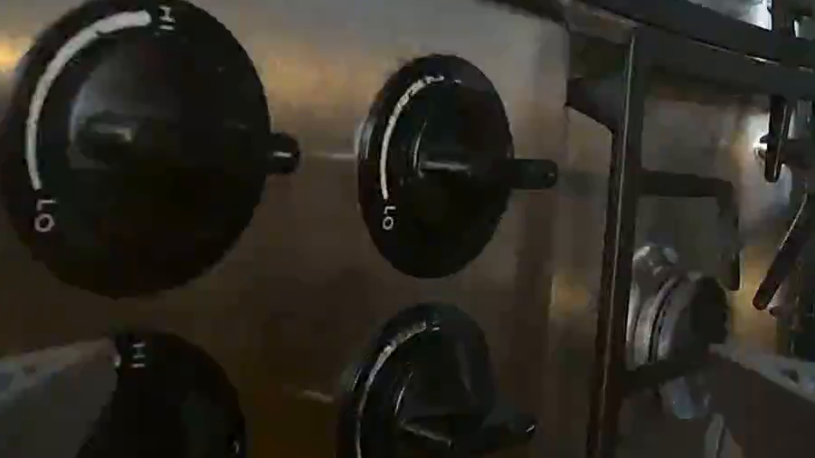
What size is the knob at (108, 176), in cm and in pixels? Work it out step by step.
Real size ~ 6.7 cm
Edge pixels: (40, 262), (227, 28)
Apparent size = sqrt((227 - 40)**2 + (262 - 28)**2) = 300 px
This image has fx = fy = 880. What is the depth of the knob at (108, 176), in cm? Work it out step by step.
Depth = focal length * real size / apparent size = 880 * 6.7 / 300 = 19.7 cm
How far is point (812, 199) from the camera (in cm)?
48.1
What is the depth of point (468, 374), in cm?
27.3
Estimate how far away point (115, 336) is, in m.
0.193
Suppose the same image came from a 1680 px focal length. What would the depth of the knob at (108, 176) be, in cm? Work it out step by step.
Depth = focal length * real size / apparent size = 1680 * 6.7 / 300 = 37.5 cm
